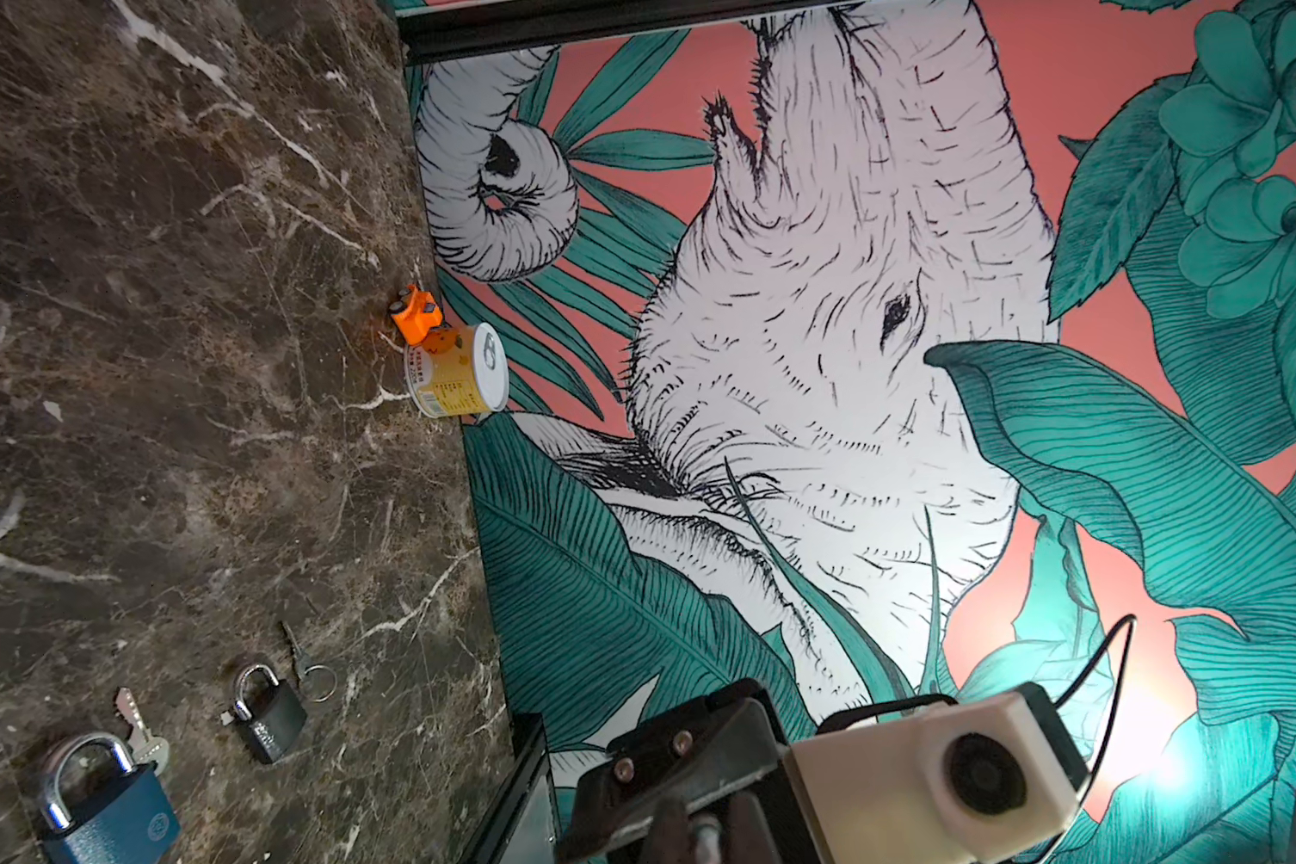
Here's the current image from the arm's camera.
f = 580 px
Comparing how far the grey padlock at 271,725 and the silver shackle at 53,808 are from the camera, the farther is the grey padlock.
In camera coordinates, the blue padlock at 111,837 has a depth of 23.3 cm.
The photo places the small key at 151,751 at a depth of 26.4 cm.
